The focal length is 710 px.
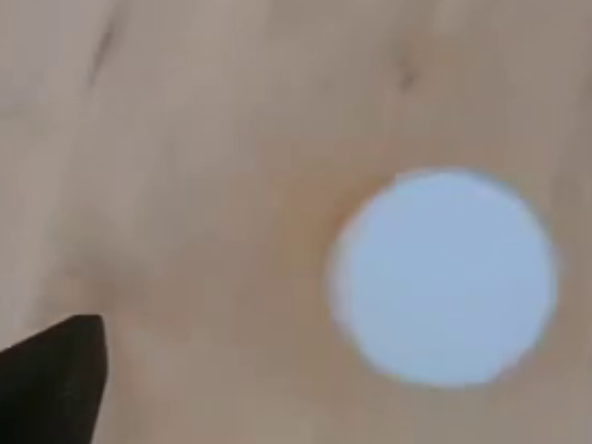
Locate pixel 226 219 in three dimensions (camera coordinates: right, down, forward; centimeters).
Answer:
(-2.1, -0.1, 21.3)

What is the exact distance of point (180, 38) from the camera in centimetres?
21.0

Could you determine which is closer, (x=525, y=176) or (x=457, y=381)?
(x=457, y=381)

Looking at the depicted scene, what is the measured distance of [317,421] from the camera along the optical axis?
218 millimetres

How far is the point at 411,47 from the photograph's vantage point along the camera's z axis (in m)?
0.21

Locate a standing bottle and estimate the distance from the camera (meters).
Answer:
[446,274], 0.149 meters

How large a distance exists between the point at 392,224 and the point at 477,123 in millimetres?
80

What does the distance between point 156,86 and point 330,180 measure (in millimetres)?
60

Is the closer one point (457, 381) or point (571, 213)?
point (457, 381)

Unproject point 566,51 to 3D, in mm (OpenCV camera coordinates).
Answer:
(81, -51, 215)

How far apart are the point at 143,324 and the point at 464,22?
13.3 cm

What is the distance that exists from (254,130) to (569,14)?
100 millimetres

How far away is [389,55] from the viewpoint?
0.21 m

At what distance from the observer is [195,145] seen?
212 millimetres

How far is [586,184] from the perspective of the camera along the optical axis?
21.7 cm

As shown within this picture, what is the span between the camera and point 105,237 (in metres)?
0.21

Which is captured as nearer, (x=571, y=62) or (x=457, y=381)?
(x=457, y=381)

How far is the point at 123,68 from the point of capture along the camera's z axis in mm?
210
